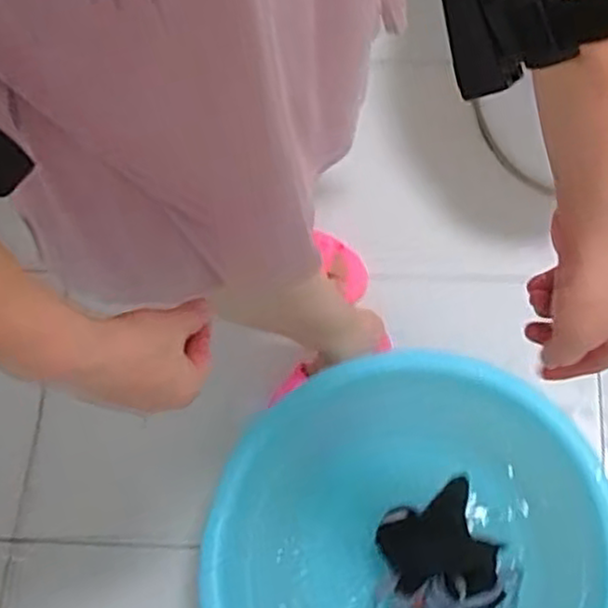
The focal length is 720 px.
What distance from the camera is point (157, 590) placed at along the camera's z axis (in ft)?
3.19

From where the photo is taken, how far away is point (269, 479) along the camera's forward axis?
0.91 metres

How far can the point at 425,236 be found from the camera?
111.3cm

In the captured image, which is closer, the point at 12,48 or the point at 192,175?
the point at 12,48

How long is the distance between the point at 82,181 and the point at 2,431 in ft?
2.24

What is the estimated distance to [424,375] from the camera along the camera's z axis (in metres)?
0.90

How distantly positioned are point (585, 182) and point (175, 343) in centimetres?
27.0

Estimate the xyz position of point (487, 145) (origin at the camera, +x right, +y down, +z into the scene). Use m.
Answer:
(0.293, -0.251, 1.131)

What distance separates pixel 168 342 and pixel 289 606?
1.724 ft

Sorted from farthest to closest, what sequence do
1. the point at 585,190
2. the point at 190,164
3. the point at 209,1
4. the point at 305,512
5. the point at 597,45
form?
the point at 305,512, the point at 190,164, the point at 209,1, the point at 585,190, the point at 597,45

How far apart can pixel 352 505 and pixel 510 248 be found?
0.48m

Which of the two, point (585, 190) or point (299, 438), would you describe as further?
point (299, 438)

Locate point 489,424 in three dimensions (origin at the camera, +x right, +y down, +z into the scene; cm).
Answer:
(22.8, 14.8, 86.1)

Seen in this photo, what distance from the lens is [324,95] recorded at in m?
0.62

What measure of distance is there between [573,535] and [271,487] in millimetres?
370

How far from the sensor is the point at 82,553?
3.239 ft

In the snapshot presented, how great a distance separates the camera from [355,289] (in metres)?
1.07

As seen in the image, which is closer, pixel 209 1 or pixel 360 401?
pixel 209 1

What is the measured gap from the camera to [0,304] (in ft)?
1.23

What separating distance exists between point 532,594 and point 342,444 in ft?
0.96

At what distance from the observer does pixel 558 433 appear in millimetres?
790

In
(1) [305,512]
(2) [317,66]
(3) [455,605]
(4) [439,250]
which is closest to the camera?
(2) [317,66]

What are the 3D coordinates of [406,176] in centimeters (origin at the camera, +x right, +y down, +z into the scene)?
(16.1, -19.6, 111.6)
